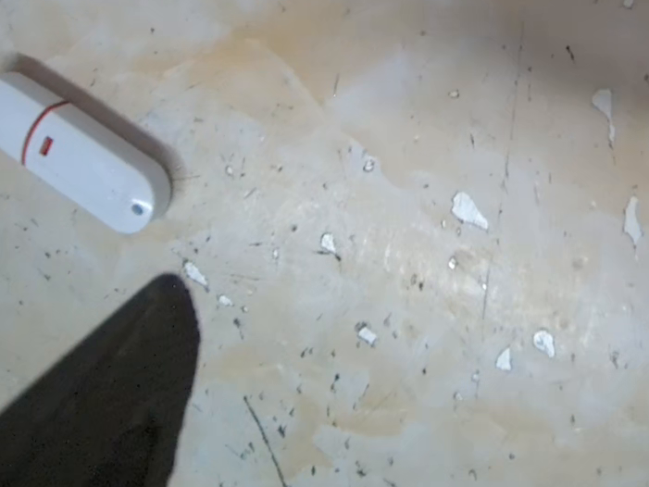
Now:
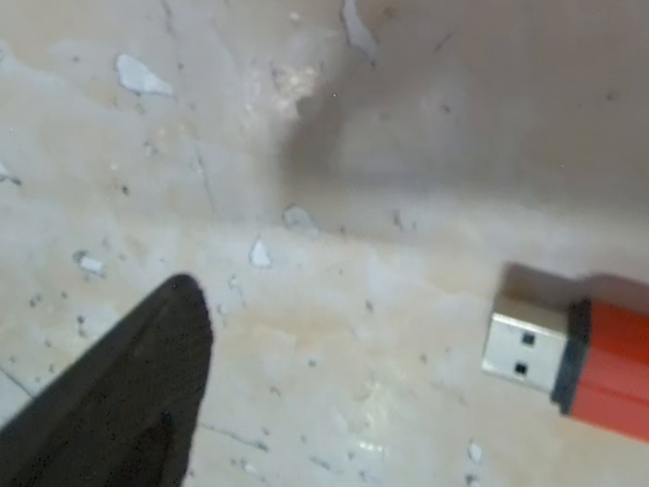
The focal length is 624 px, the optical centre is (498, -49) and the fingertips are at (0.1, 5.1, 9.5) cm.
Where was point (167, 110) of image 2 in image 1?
[477, 238]
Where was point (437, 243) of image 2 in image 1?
[639, 383]
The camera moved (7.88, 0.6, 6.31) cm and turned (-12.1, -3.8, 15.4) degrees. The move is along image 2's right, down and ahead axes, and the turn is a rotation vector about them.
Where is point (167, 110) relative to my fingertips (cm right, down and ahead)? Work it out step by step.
Same point in image 1: (477, 238)
Lens distortion: small
With the camera's turn undone = (477, 238) rotated by (12.1, 3.8, -15.4) degrees = (573, 83)
Parallax in x = 573 − 167 = 406 px
Pixels from centre = 573 − 498 = 75 px
Depth = (focal length × move right − pixels from centre × move ahead) ÷ parallax = (624 × 7.88 − 75 × 6.31) ÷ 406 = (4917.12 − 473.25) ÷ 406 = 4443.87 ÷ 406 = 10.9 cm
Right of the camera ≈ -5.7 cm
Down from the camera ≈ 2.6 cm
From the fingertips = (right, down, depth) − fingertips = (-5.7, 2.6, 10.9) − (0.1, 5.1, 9.5) = (-5.8, -2.5, 1.4) cm
Is that point where the fingertips would close? no
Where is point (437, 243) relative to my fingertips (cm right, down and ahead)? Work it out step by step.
Same point in image 1: (639, 383)
Lens distortion: small
With the camera's turn undone = (639, 383) rotated by (12.1, 3.8, -15.4) degrees = (750, 167)
Parallax in x = 750 − 437 = 313 px
Pixels from centre = 750 − 498 = 252 px
Depth = (focal length × move right − pixels from centre × move ahead) ÷ parallax = (624 × 7.88 − 252 × 6.31) ÷ 313 = (4917.12 − 1590.12) ÷ 313 = 3327 ÷ 313 = 10.6 cm
Right of the camera ≈ -1.0 cm
Down from the camera ≈ 4.6 cm
From the fingertips = (right, down, depth) − fingertips = (-1.0, 4.6, 10.6) − (0.1, 5.1, 9.5) = (-1.1, -0.5, 1.1) cm
Is that point where the fingertips would close? maybe
